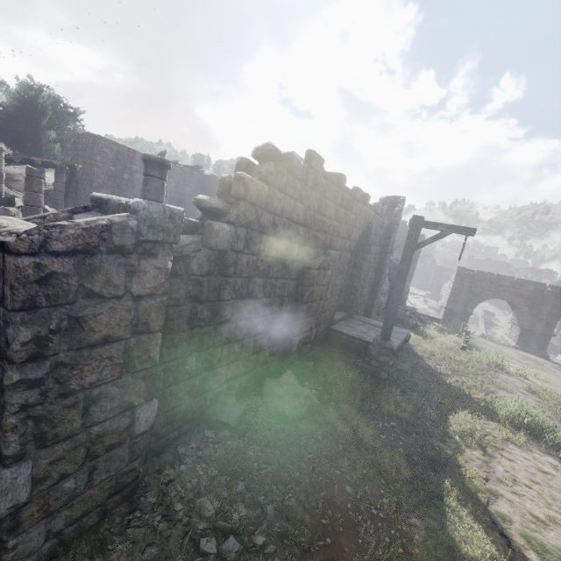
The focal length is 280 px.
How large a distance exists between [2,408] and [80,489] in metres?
1.31

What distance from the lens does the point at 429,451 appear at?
17.3ft

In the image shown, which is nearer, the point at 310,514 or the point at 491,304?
the point at 310,514

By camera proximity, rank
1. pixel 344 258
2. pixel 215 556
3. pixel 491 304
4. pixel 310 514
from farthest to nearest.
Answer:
pixel 491 304 → pixel 344 258 → pixel 310 514 → pixel 215 556

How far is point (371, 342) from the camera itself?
9789 millimetres

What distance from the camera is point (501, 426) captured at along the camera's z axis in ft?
21.7

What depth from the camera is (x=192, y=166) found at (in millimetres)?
27109

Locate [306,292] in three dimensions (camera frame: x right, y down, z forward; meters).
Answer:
(0.63, 0.29, 6.87)

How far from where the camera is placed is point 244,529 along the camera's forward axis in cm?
339

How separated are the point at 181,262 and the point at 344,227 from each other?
6123 mm

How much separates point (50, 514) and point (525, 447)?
8269mm

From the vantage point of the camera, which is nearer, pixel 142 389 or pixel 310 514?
pixel 142 389

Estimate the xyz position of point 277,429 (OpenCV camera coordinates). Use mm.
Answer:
(-57, 2746, 5184)

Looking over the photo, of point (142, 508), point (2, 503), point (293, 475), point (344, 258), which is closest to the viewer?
point (2, 503)

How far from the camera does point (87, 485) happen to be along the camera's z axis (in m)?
2.95

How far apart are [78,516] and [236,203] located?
4250 mm

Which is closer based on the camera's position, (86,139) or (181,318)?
(181,318)

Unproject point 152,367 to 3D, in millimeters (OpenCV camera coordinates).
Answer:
(-1495, 1015, 3266)

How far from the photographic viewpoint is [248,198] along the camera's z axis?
448cm

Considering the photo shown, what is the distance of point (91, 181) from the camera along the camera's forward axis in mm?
19719

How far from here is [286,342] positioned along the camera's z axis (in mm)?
7113

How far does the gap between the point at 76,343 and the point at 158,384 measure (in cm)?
162

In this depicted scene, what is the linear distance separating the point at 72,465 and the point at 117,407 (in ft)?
1.96
